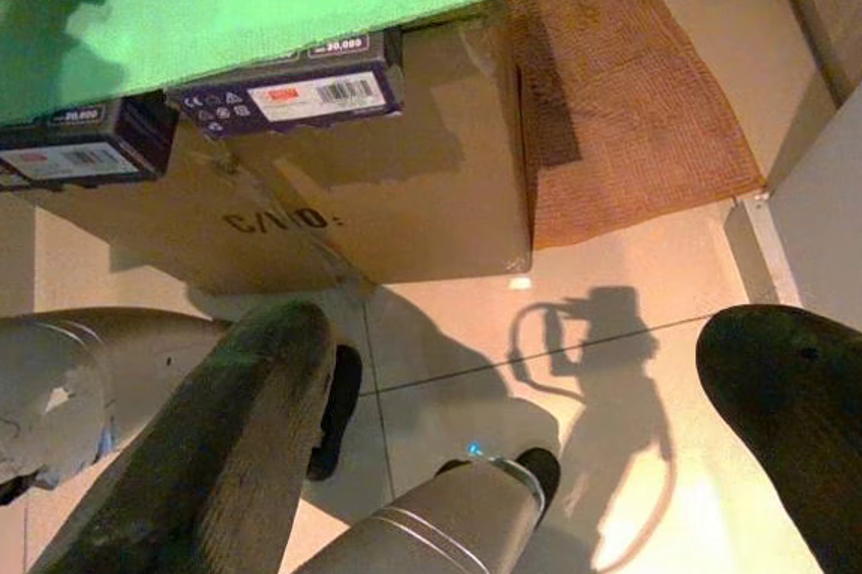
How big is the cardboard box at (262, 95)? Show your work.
True span ≈ 13.5 cm
Opposite edges: (182, 111), (400, 69)
Span in the image = √((400 - 182)² + (111 - 69)²) = 222 px
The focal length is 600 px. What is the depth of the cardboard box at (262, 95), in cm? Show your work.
Depth = focal length × true span / span in the image = 600 × 13.5 / 222 = 36.5 cm
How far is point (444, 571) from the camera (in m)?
0.26
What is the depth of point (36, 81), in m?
0.36
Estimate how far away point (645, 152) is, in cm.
84.3
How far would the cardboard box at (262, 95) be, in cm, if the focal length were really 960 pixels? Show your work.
Depth = focal length × true span / span in the image = 960 × 13.5 / 222 = 58.4 cm
